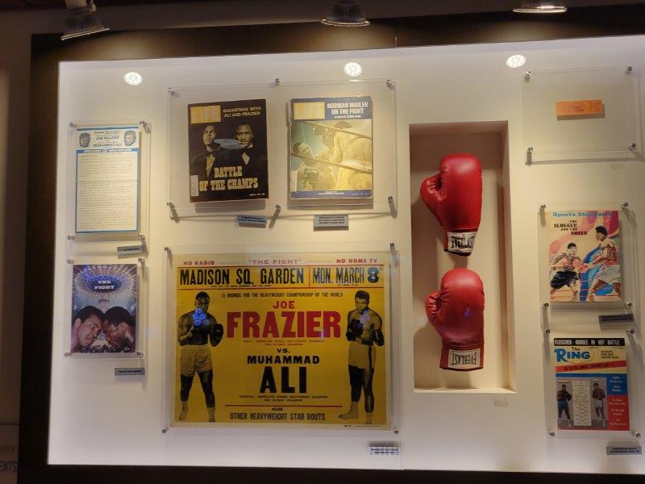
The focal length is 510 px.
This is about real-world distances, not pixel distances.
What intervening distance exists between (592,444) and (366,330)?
93 cm

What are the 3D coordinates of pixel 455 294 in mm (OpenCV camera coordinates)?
(504, 200, 1915)

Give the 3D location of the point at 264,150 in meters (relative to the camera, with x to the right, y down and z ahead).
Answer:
(-0.23, -0.36, 2.01)

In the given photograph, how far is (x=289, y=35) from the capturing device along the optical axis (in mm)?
1988

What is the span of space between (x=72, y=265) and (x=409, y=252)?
136 centimetres

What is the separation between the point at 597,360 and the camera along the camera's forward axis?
1887 millimetres

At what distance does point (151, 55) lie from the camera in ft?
6.68

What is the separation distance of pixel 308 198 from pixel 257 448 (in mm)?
984

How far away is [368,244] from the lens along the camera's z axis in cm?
198

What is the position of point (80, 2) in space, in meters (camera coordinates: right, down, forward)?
(-0.93, -0.91, 1.94)

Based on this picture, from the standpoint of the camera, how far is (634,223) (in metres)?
1.92

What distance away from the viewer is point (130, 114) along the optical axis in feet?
6.87

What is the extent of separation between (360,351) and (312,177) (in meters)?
0.70

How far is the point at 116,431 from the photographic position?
78.8 inches

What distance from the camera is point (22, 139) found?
2160 mm

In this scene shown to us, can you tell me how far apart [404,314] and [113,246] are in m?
1.20

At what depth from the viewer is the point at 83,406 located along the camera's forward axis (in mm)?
2023

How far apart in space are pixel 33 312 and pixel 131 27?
123 cm
